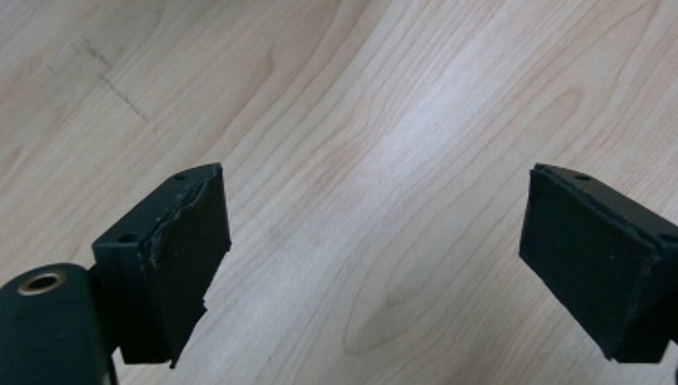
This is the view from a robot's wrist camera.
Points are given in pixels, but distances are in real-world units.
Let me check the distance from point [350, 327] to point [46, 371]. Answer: approximately 0.098 metres
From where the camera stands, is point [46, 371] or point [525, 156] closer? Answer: point [46, 371]
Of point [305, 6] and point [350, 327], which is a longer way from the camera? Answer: point [305, 6]
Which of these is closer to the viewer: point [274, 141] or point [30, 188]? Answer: point [274, 141]
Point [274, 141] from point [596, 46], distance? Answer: approximately 0.136 metres
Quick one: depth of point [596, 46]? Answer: approximately 0.150 metres
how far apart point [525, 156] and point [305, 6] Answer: approximately 0.138 metres
